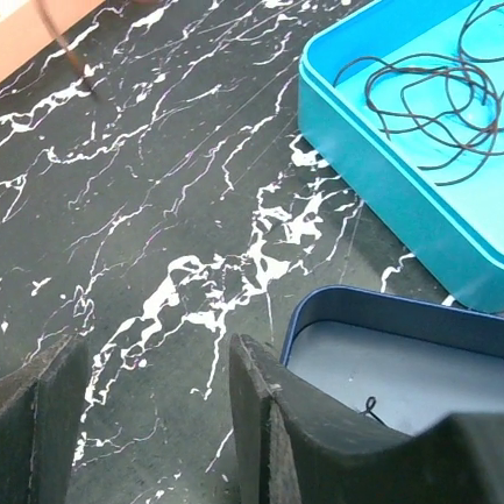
Operator: how far left or right do the fingers have to go to be in line with the dark blue tray at <475, 319>
(in centimetres) Return JSON. Use signs: + is right.
Robot: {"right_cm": 14.1}
Operator: How far to go forward till I'm level with the dark blue tray at <475, 319>? (in centimetres) Return JSON.
Robot: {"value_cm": 4.9}
